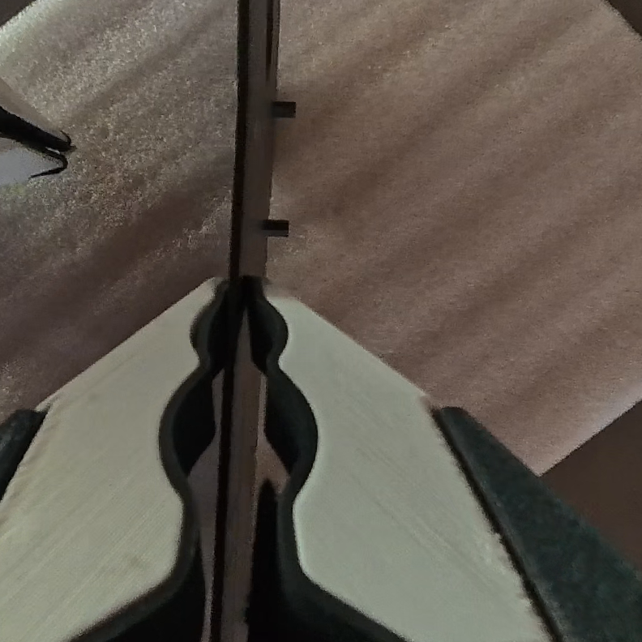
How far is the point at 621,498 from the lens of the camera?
0.853 ft

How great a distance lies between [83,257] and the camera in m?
0.260

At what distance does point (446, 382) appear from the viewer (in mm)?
261

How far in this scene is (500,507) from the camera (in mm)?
81

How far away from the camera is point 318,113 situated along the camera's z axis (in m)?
0.272

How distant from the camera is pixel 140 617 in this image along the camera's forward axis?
0.211 ft

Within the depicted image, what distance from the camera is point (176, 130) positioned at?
26.8cm

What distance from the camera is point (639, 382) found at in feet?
0.869

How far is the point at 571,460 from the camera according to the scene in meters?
0.261
